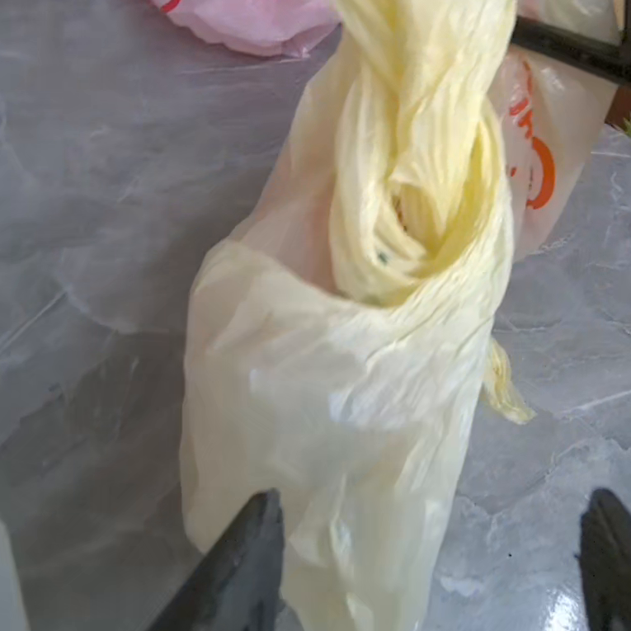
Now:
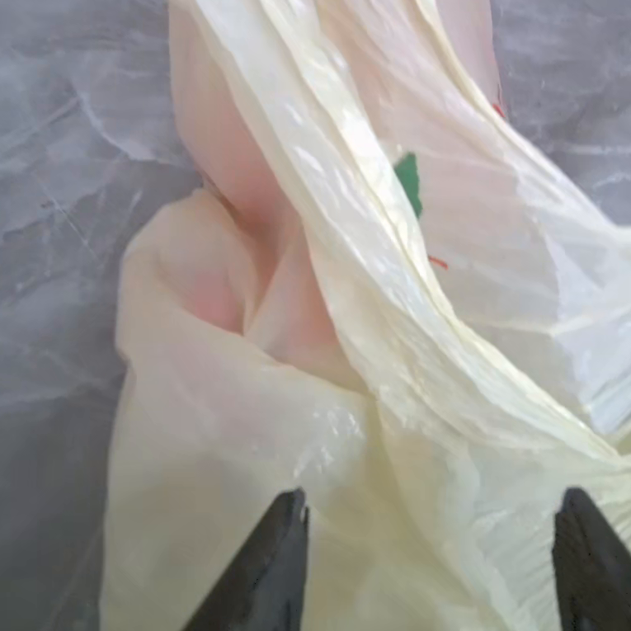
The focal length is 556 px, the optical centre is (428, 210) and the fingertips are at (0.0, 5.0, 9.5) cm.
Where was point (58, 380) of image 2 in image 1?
[96, 534]
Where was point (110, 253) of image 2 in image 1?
[121, 416]
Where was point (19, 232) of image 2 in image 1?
[33, 415]
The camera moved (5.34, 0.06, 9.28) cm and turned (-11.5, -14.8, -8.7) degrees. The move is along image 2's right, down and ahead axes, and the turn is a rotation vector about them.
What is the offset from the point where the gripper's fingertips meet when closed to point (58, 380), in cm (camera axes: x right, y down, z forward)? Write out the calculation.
Same point in image 1: (96, 534)
Lens distortion: small
Without the rotation = (96, 534) rotated by (11.5, 14.8, 8.7) degrees = (257, 340)
Shift in x = 257 - 58 = 199 px
Pixels from centre = 257 - 428 = -171 px
Depth = (focal length * move right - pixels from centre * move ahead) / shift = (556 * 5.34 - (-171) * 9.28) / 199 = (2969.04 - (-1586.88)) / 199 = 4555.92 / 199 = 22.9 cm
Right of the camera ~ -15.3 cm
Down from the camera ~ 6.6 cm
From the fingertips = (right, down, depth) - fingertips = (-15.3, 6.6, 22.9) - (0.0, 5.0, 9.5) = (-15.3, 1.6, 13.4) cm
Would closing now pinch that exact spot? no
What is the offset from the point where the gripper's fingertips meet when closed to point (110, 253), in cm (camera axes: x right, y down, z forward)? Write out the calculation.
Same point in image 1: (121, 416)
Lens distortion: small
Without the rotation = (121, 416) rotated by (11.5, 14.8, 8.7) degrees = (281, 251)
Shift in x = 281 - 110 = 171 px
Pixels from centre = 281 - 428 = -147 px
Depth = (focal length * move right - pixels from centre * move ahead) / shift = (556 * 5.34 - (-147) * 9.28) / 171 = (2969.04 - (-1364.16)) / 171 = 4333.2 / 171 = 25.3 cm
Right of the camera ~ -14.5 cm
Down from the camera ~ 1.8 cm
From the fingertips = (right, down, depth) - fingertips = (-14.5, 1.8, 25.3) - (0.0, 5.0, 9.5) = (-14.5, -3.2, 15.8) cm
Would closing now pinch that exact spot? no
